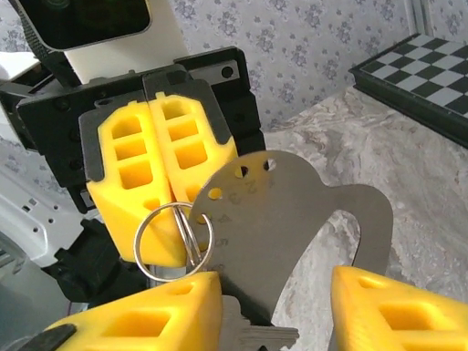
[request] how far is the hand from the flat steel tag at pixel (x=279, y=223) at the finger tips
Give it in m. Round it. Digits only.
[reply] 0.02
